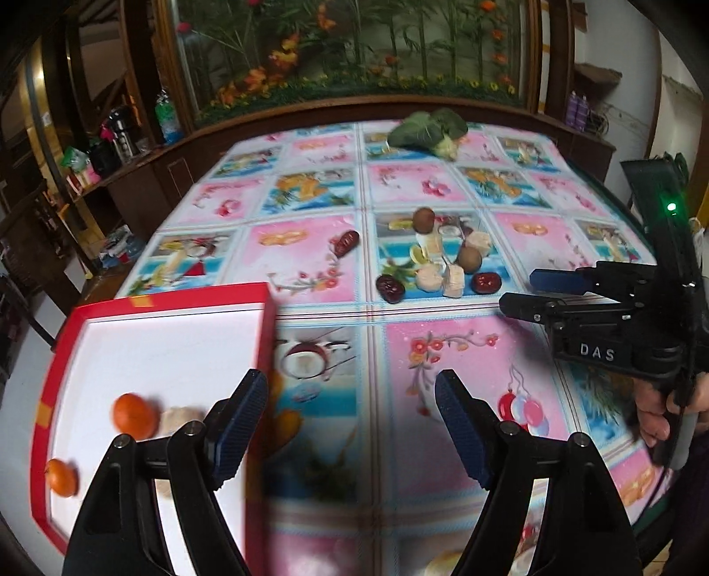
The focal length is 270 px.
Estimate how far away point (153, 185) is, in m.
1.058
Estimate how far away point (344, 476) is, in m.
0.135
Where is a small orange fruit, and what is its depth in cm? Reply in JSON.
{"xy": [136, 418], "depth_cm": 12.3}
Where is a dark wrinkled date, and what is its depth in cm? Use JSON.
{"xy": [348, 240], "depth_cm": 25.4}
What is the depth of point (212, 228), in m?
0.317
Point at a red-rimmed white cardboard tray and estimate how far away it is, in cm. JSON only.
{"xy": [181, 347], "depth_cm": 19.0}
